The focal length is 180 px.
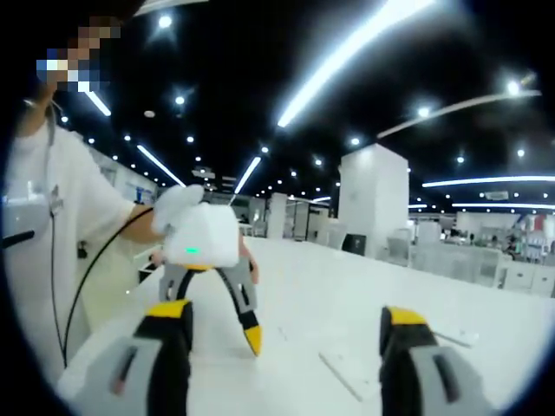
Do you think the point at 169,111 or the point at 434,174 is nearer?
the point at 169,111

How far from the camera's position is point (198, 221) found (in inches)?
5.58

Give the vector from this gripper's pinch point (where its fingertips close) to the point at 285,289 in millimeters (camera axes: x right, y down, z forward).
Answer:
(-9, 132, 352)

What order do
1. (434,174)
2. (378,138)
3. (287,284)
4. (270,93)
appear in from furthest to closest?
(434,174) > (378,138) > (270,93) > (287,284)

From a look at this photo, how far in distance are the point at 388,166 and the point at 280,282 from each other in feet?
9.512

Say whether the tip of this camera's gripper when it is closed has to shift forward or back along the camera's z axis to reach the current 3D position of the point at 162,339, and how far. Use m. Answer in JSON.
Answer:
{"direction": "back", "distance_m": 0.070}

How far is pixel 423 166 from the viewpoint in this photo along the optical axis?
320.7 centimetres

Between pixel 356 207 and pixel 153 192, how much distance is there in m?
5.843

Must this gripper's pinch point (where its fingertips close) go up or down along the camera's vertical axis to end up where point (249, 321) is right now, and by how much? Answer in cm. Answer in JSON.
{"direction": "down", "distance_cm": 6.5}

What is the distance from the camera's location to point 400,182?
2.634 m

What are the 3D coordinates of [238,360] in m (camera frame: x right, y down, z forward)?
(-0.059, 0.178, 0.178)

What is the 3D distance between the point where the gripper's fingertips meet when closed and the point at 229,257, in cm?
6.8

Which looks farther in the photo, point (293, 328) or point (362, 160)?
point (362, 160)

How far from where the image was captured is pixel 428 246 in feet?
3.578

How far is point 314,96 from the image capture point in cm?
209.9

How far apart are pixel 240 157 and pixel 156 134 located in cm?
215.5

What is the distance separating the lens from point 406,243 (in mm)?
2028

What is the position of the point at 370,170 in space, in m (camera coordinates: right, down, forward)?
(1.375, -0.829, 2.625)

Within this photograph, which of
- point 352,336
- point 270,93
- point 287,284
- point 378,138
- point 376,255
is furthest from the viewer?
point 378,138

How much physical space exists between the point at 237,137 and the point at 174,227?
373.2 cm

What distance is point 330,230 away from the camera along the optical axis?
1993mm

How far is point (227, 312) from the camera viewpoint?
307 mm

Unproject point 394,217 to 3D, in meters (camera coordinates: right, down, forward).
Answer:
(1.741, -0.076, 2.549)

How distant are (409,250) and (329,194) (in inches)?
130.05

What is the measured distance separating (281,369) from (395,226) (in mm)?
2959

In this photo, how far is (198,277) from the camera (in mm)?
461

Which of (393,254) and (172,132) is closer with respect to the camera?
(393,254)
